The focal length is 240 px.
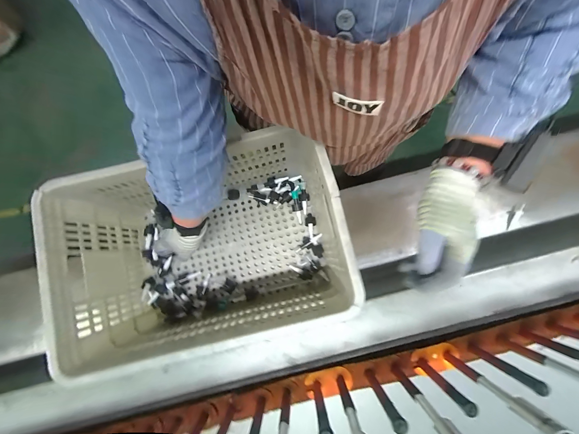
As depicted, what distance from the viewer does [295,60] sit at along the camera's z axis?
8.59 inches

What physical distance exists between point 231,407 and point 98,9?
1.866 ft

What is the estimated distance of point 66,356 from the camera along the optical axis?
0.41 meters

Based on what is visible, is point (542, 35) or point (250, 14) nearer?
point (250, 14)

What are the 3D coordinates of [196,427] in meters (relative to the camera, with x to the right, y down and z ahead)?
(-0.167, 0.377, 0.437)

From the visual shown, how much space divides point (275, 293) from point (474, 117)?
1.823 ft

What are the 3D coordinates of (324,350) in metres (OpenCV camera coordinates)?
(0.069, 0.268, 0.489)

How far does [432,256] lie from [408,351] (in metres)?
0.26

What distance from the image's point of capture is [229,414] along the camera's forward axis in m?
0.44

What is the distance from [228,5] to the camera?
0.18 metres

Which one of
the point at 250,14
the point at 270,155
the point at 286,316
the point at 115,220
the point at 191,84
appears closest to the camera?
the point at 250,14

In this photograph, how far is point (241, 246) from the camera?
687mm

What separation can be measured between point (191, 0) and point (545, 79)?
36.1cm

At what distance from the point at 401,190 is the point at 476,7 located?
588 mm

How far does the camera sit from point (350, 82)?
215 millimetres

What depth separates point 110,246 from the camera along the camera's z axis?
1.891ft

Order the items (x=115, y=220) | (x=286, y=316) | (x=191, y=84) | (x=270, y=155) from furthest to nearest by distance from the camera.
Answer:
(x=115, y=220)
(x=270, y=155)
(x=286, y=316)
(x=191, y=84)

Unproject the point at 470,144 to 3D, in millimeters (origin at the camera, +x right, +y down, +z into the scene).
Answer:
(228, -92, 307)

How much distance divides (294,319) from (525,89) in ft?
1.44

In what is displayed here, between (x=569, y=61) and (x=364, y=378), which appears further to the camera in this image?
(x=364, y=378)

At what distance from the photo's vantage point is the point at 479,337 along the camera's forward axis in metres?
0.46

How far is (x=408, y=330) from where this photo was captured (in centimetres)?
48.0
